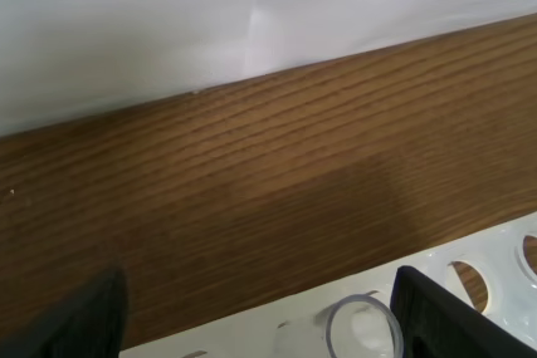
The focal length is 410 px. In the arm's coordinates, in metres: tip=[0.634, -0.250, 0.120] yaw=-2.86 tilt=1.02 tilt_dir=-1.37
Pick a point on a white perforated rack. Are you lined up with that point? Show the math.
White perforated rack: at (532, 304)
Where the gripper would land, going straight down: (237, 338)
Error right in the picture ≈ 0.091 m
Error up in the picture ≈ 0.007 m
Picture right, in the arm's axes = (cos(yaw), sin(yaw)) = (cos(-2.86), sin(-2.86)) = (-0.961, -0.278)
Picture up, in the arm's axes = (-sin(yaw), cos(yaw)) = (0.278, -0.961)
Move = error right · picture right + error up · picture up = 0.091 · (-0.961, -0.278) + 0.007 · (0.278, -0.961) = (-0.086, -0.032) m
New position = tip + move = (0.634, -0.250) + (-0.086, -0.032) = (0.548, -0.282) m
Length of the move = √((-0.086)² + (-0.032)²) = 0.092 m
Lined up (within 0.02 m)? 0.092 ≥ 0.02, so no
